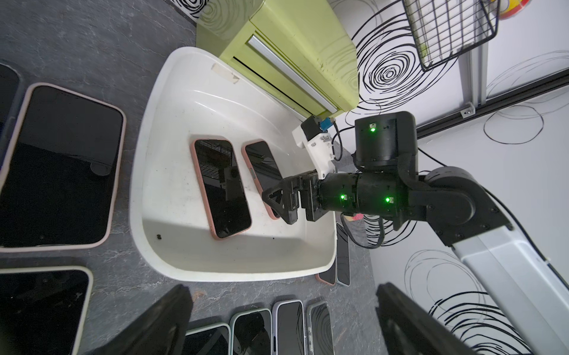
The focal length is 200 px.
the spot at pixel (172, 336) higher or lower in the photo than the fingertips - lower
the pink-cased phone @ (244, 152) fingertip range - 12.0 in
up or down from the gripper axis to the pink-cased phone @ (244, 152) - down
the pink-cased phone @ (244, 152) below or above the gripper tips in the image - above
